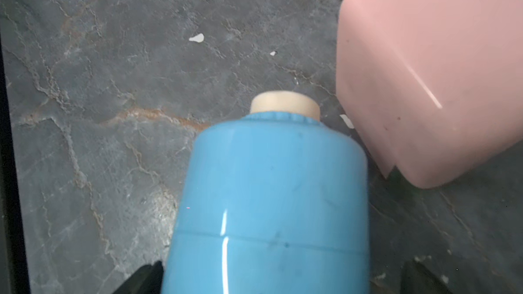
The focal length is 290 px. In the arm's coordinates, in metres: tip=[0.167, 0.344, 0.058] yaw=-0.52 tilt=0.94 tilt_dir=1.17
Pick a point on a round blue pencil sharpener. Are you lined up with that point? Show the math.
Round blue pencil sharpener: pixel (266, 212)
Going straight down, the gripper lands at: (284, 277)
Error right in the picture ≈ 0.001 m
Error up in the picture ≈ 0.014 m
Picture right, in the arm's axes = (cos(yaw), sin(yaw)) = (cos(-0.52), sin(-0.52)) = (0.868, -0.497)
Picture up, in the arm's axes = (-sin(yaw), cos(yaw)) = (0.497, 0.868)
Move = error right * picture right + error up * picture up = 0.001 * (0.868, -0.497) + 0.014 * (0.497, 0.868) = (0.008, 0.012) m
Goal = tip + move = (0.167, 0.344) + (0.008, 0.012) = (0.175, 0.356) m
Distance to move = sqrt(0.008^2 + 0.012^2) = 0.014 m
Lined up (within 0.02 m)? 0.014 < 0.02, so yes
